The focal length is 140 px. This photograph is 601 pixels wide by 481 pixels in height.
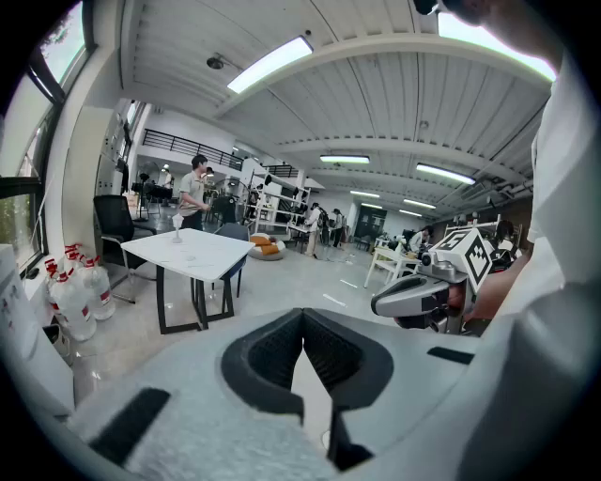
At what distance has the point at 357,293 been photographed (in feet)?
7.446

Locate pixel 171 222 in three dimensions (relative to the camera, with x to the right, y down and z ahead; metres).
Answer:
(-3.261, -0.424, 2.857)

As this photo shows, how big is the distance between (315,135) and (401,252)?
3076 millimetres

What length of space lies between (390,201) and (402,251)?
11.103ft

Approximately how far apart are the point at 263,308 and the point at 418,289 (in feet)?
5.293

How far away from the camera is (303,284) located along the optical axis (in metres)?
2.260

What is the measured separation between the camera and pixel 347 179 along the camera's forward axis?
4.877m

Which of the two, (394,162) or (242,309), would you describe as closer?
(242,309)

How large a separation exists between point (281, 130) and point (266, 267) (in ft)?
9.980

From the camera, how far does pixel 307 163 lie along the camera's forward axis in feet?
15.368

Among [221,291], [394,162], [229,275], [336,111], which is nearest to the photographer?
[229,275]

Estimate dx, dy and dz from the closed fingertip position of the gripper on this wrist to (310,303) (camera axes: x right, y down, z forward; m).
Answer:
(0.128, 0.805, 1.657)

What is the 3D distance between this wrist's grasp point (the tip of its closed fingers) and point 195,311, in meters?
1.536

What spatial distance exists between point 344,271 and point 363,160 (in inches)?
98.77

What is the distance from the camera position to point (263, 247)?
2866mm

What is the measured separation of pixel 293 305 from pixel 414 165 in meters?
4.018

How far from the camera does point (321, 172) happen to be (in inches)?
190.87

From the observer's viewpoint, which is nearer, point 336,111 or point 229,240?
point 229,240

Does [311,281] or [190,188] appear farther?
[311,281]

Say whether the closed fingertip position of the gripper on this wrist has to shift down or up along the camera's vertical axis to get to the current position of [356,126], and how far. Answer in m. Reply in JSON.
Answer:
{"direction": "up", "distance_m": 2.110}

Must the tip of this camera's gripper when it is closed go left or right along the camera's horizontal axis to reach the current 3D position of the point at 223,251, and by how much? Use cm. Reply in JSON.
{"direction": "left", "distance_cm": 50.4}

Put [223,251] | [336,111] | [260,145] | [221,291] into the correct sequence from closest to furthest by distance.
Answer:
[223,251], [221,291], [336,111], [260,145]

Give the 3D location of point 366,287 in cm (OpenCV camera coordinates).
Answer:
(130.6, 96.5, 255.1)

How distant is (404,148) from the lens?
2.034m

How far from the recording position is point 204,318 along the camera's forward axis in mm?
736

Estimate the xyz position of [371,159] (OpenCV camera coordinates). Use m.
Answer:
(1.838, -2.057, 3.152)

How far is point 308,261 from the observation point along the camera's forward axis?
337.8 cm
